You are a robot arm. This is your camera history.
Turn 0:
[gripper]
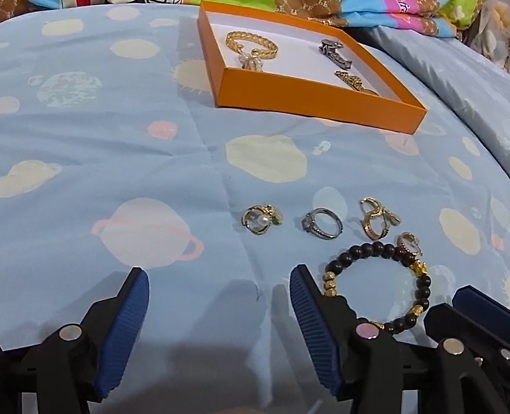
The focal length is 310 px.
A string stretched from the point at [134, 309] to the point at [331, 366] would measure 6.7cm.
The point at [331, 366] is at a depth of 7.4cm.
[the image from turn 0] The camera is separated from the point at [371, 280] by 15.7cm.
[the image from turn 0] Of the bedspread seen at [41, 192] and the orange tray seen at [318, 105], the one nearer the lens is the bedspread.
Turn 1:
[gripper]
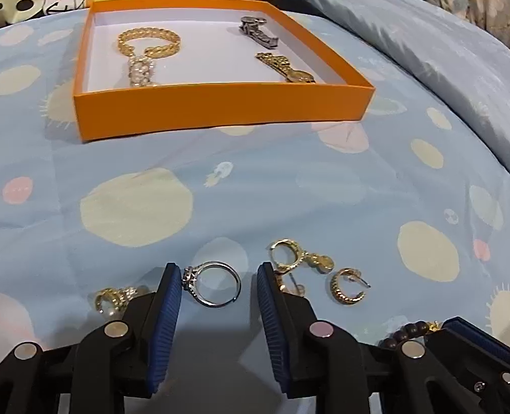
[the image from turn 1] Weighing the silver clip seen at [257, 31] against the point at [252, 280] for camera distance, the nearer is the point at [252, 280].
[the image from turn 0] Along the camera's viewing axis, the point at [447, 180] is 24.9cm out.
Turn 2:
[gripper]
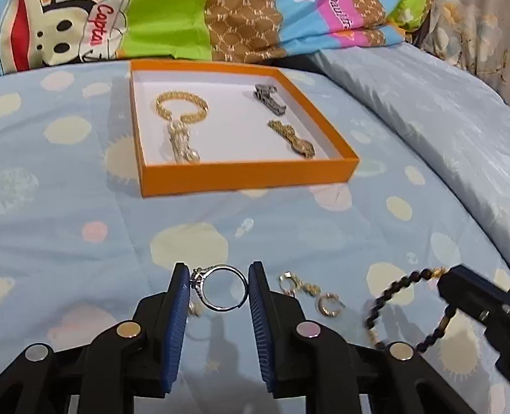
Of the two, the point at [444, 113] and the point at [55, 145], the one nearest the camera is the point at [55, 145].
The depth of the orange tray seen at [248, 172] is 24.9cm.
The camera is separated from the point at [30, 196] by 19.6cm.
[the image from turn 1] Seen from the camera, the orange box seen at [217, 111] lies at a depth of 17.7cm.
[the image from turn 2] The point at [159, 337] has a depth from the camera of 7.6cm.
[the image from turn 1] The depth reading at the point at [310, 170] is 18.1cm.
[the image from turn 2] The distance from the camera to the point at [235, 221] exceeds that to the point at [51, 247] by 6.1cm.
